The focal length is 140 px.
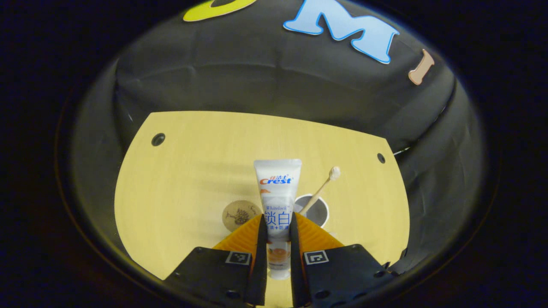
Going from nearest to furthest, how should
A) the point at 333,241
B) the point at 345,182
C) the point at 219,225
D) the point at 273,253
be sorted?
the point at 333,241
the point at 273,253
the point at 219,225
the point at 345,182

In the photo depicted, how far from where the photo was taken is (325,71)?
14.31 inches

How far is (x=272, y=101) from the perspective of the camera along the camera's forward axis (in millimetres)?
492

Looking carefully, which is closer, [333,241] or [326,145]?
[333,241]

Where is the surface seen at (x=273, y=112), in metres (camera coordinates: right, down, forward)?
(-0.007, -0.214, 0.538)

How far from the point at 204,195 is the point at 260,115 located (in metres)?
0.362

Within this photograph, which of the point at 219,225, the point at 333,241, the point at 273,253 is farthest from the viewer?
the point at 219,225

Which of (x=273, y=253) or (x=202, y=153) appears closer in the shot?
(x=273, y=253)

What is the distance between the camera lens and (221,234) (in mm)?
254

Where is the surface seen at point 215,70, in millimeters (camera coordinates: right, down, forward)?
(-209, -349, 356)

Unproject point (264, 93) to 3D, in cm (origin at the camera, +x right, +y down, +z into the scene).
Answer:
(-4.0, -27.3, 46.1)

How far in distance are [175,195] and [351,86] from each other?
0.704 m

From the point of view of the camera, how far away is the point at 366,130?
595mm

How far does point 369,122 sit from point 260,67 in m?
0.573

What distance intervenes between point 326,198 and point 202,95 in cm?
60.6

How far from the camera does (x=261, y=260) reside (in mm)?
65

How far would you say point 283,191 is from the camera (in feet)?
0.395

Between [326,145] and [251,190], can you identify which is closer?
[251,190]

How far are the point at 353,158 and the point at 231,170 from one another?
1.379 feet

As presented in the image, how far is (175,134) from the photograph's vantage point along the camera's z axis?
36.9 centimetres

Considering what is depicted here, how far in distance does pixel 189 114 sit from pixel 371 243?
2.716ft

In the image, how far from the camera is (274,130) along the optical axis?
45.2cm

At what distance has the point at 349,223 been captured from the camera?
0.309m
